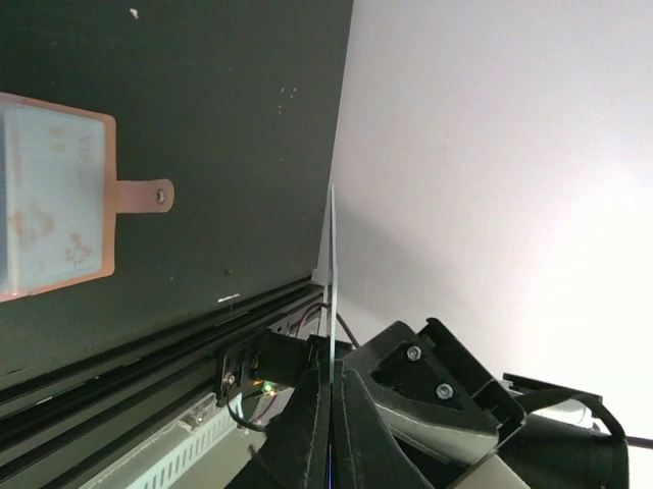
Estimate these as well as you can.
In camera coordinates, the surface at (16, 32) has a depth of 19cm.
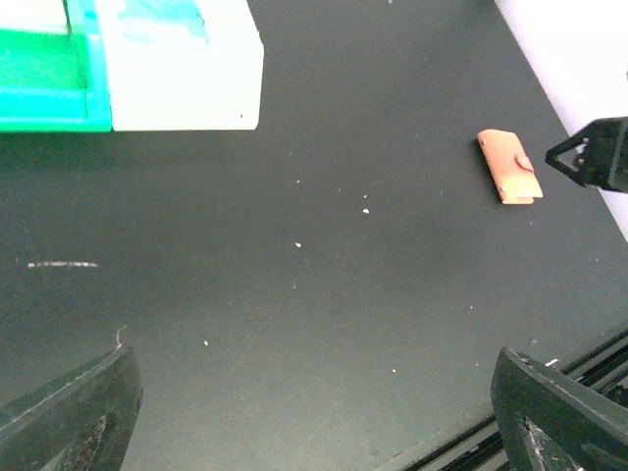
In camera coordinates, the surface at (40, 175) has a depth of 28cm.
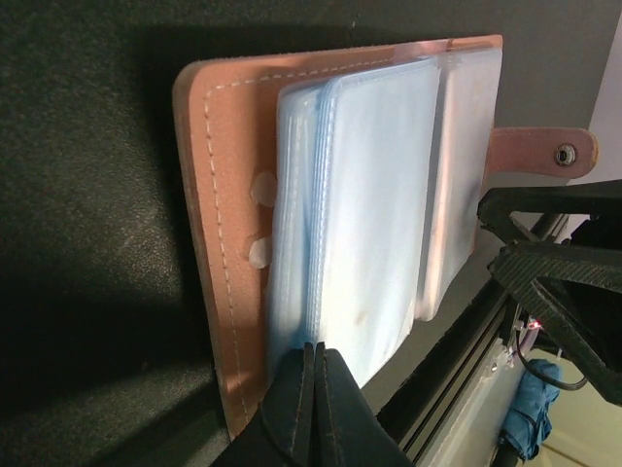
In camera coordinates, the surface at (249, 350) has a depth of 8cm.
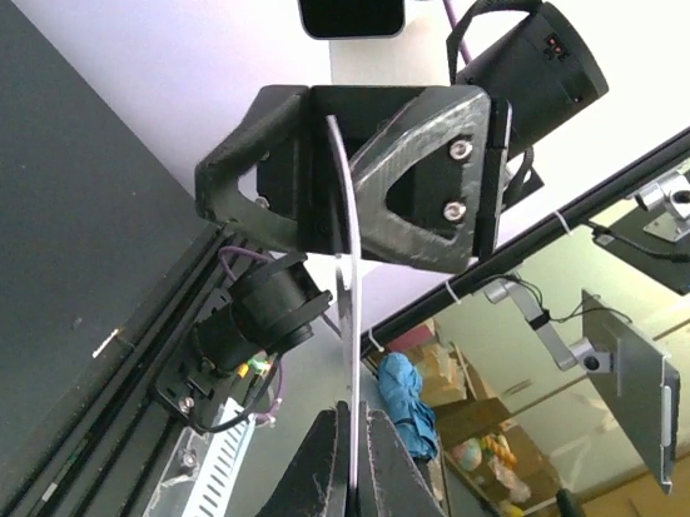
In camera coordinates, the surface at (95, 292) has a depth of 46cm.
